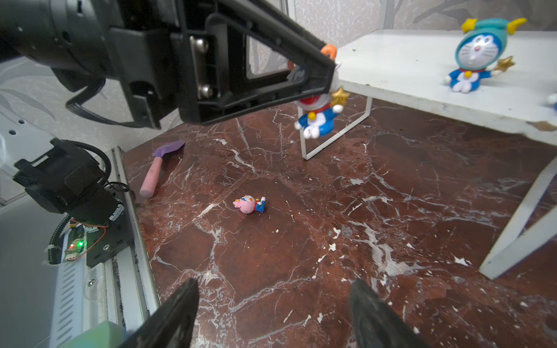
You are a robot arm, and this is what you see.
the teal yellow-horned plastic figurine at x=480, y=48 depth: 0.15m
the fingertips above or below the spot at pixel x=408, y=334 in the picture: Above
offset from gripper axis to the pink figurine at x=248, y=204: Left 0.03m, down 0.10m
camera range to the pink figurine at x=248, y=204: 0.32m
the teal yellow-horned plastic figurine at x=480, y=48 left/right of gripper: Right
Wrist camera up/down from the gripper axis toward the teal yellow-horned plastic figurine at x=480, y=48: Up
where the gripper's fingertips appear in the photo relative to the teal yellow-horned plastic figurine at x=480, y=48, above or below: Below
